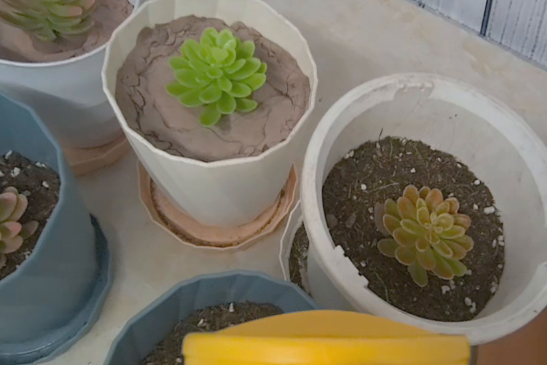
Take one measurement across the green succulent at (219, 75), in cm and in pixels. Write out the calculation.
Actual span ≈ 6.2 cm
Opposite edges: (185, 41), (253, 109)
Apparent span = √((253 − 185)² + (109 − 41)²) = 96 px
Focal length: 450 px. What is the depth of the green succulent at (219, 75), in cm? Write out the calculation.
Distance from the camera = focal length × actual span ÷ apparent span = 450 × 6.2 ÷ 96 = 29.1 cm
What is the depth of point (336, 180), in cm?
30.6
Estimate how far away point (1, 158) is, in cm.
30.6
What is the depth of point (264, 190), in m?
0.319
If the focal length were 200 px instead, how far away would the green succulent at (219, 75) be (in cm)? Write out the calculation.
Distance from the camera = focal length × actual span ÷ apparent span = 200 × 6.2 ÷ 96 = 12.9 cm
